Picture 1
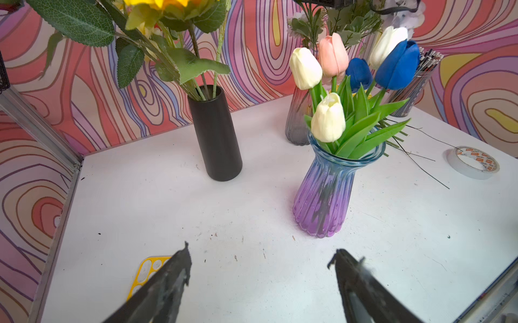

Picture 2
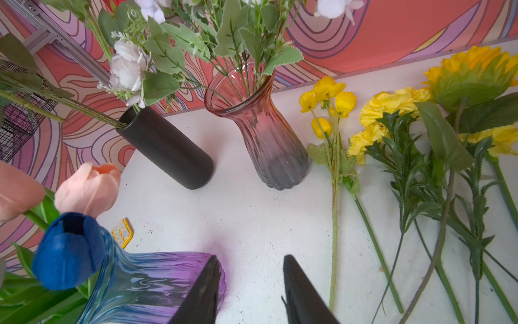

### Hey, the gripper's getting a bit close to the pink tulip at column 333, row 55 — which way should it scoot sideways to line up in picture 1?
right

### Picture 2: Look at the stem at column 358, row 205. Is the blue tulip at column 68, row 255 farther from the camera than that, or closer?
closer

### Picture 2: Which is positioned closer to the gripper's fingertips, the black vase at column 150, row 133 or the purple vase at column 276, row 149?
the purple vase

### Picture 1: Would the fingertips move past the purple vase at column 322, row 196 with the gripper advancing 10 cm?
nope

